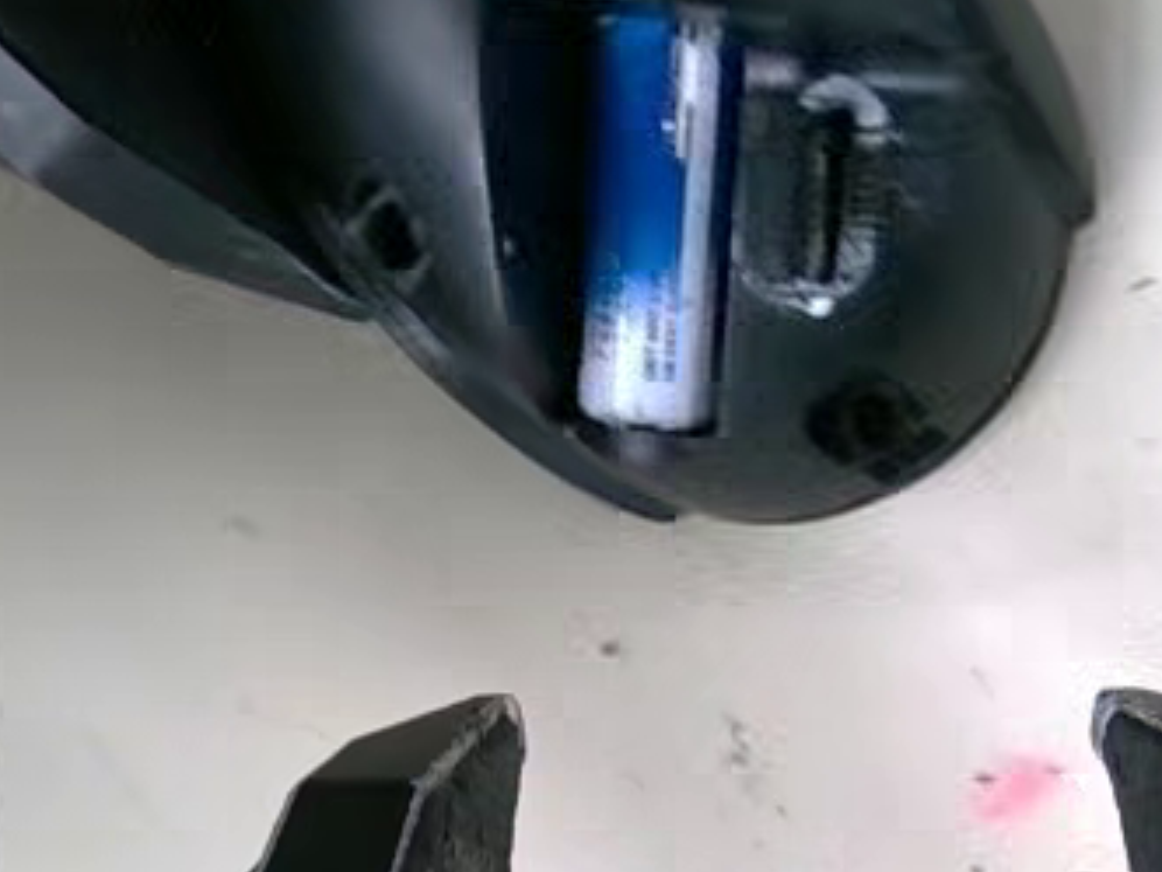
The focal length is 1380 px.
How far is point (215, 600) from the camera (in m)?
0.162
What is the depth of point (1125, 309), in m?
0.127
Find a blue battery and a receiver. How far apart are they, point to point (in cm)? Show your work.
Blue battery: pixel (649, 211), depth ≈ 11.0 cm
Receiver: pixel (817, 187), depth ≈ 10.8 cm
Difference in the image plane ≈ 1.3 cm
Depth difference = 11.0 - 10.8 = 0.2 cm
Straight-line distance = sqrt(difference in the image plane^2 + depth difference^2) = sqrt(1.3^2 + 0.2^2) = 1.3 cm
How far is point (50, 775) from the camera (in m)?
0.177
